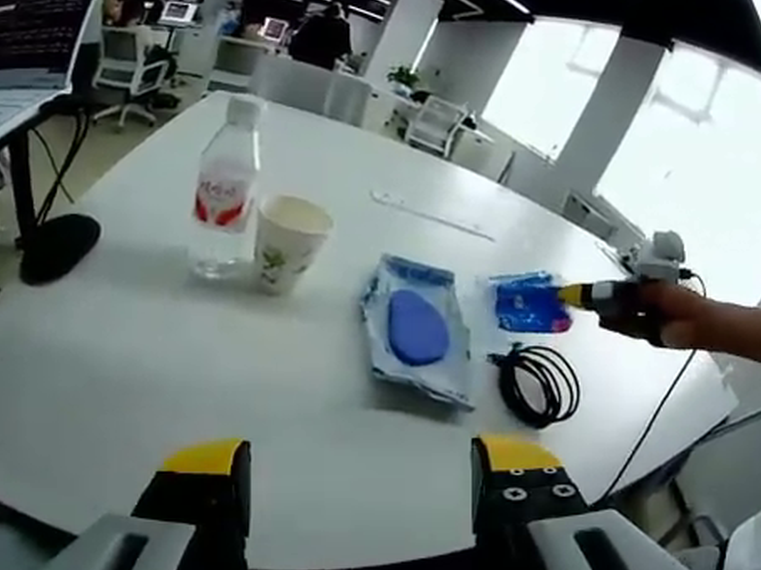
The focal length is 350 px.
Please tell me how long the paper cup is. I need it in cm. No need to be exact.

9cm end to end.

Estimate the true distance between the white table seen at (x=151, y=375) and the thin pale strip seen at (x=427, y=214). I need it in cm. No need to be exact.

About 59cm.

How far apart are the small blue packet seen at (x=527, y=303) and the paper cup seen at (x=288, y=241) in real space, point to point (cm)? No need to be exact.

Best guess: 33cm.

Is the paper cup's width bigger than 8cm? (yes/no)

No

